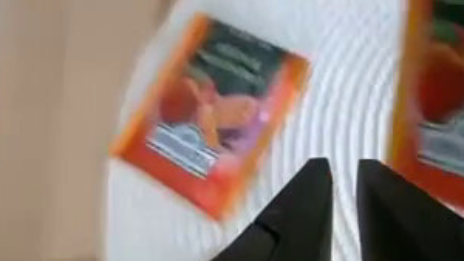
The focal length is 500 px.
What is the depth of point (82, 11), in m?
0.262
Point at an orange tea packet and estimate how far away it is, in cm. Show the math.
Location: (223, 93)
Opposite edges: (167, 185), (259, 39)
Apparent span = √((259 − 167)² + (185 − 39)²) = 173 px
Physical span ≈ 7.4 cm
Depth = focal length × physical span ÷ apparent span = 500 × 7.4 ÷ 173 = 21.4 cm
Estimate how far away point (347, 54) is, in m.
0.212
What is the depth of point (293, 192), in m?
0.086
